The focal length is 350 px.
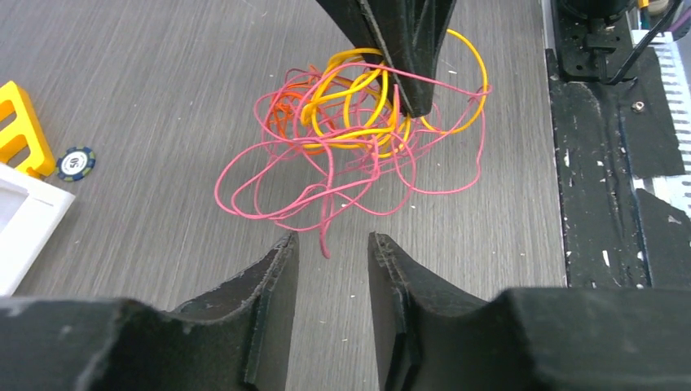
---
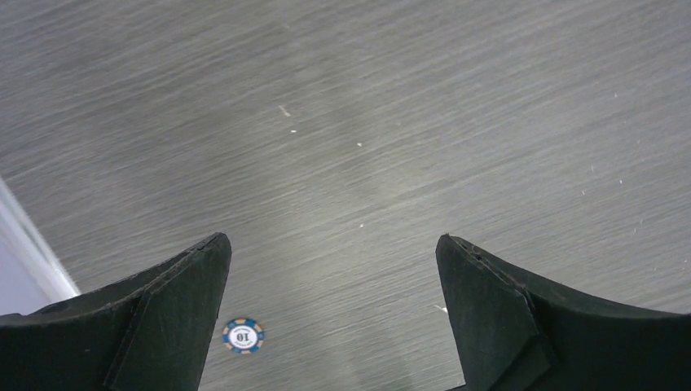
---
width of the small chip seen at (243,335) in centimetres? About 4.2 cm
